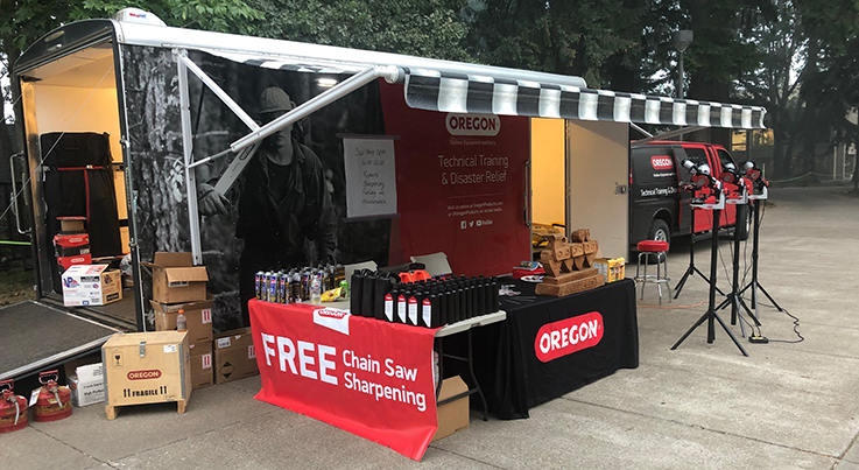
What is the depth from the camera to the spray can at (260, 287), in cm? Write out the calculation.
Edges: (261, 271), (259, 300)
Actual size parallel to the image plane: about 22.6 cm
Apparent size = sqrt((261 - 259)^2 + (300 - 271)^2) = 29 px
Focal length: about 640 px
Distance from the camera = focal length * actual size / apparent size = 640 * 22.6 / 29 = 498.8 cm
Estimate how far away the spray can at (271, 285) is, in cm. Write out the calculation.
Edges: (273, 271), (271, 302)
Actual size parallel to the image plane: about 23.6 cm
Apparent size = sqrt((273 - 271)^2 + (302 - 271)^2) = 31 px
Distance from the camera = focal length * actual size / apparent size = 640 * 23.6 / 31 = 487.2 cm
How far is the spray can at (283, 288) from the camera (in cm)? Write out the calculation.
Edges: (284, 273), (283, 303)
Actual size parallel to the image plane: about 22.9 cm
Apparent size = sqrt((284 - 283)^2 + (303 - 273)^2) = 30 px
Distance from the camera = focal length * actual size / apparent size = 640 * 22.9 / 30 = 488.5 cm
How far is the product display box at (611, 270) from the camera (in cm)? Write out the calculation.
Edges: (593, 266), (625, 266)
Actual size parallel to the image plane: about 26.4 cm
Apparent size = 625 - 593 = 32 px
Distance from the camera = focal length * actual size / apparent size = 640 * 26.4 / 32 = 528.0 cm
